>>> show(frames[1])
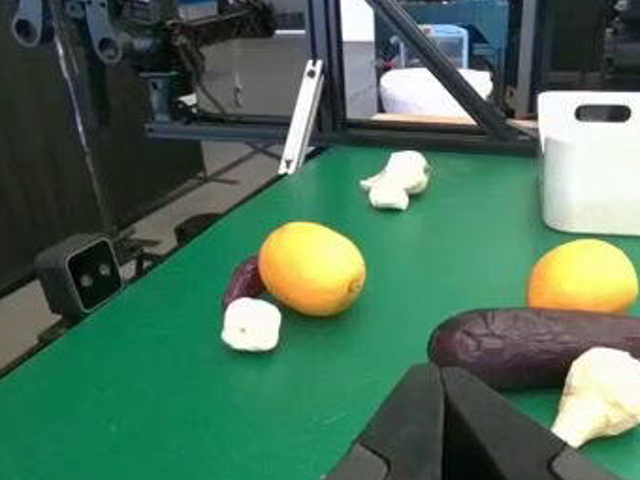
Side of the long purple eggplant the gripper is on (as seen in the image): left
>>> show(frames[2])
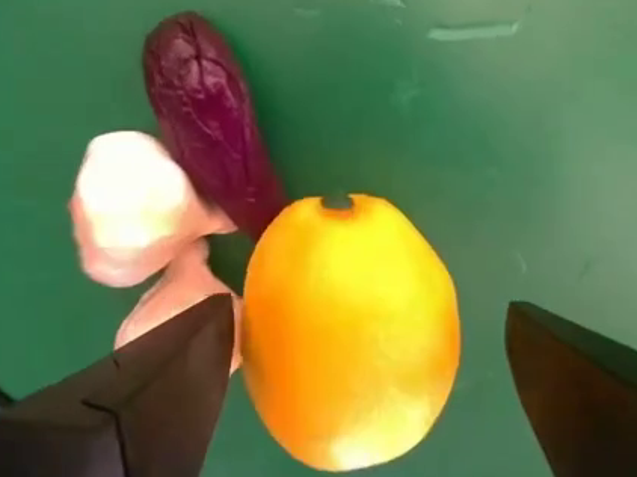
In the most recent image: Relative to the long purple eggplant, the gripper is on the right.
